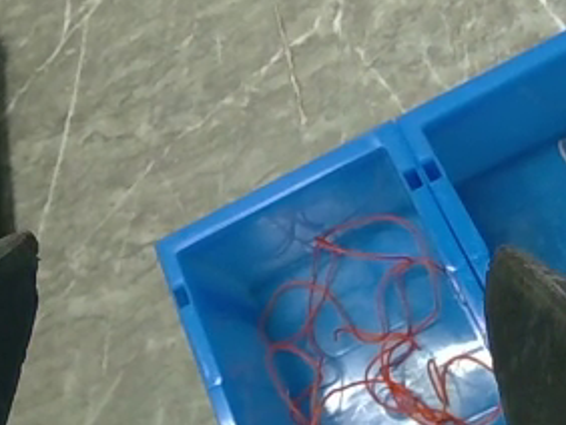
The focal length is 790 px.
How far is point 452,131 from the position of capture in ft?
1.444

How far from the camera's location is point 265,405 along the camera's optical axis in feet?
1.504

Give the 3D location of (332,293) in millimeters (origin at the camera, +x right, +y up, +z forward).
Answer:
(32, -53, 523)

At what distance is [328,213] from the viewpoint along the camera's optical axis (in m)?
0.474

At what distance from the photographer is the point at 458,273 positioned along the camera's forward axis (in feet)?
1.293

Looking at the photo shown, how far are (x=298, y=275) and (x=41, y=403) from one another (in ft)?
0.691

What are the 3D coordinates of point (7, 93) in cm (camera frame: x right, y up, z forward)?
(-23.2, 10.1, 65.7)

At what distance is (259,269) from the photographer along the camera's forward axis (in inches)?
20.20

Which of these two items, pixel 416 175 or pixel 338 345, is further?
pixel 338 345

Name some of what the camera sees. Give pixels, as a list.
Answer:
- red cables (384, 377)

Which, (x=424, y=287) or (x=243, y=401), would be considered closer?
(x=243, y=401)

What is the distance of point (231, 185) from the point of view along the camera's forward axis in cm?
57.1

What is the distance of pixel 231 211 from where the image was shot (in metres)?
0.441

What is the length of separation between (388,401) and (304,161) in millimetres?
174

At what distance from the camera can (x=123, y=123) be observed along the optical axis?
2.014 feet

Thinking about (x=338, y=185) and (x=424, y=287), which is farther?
(x=424, y=287)

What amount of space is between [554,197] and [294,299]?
181mm

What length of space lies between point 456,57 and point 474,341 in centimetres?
19.7
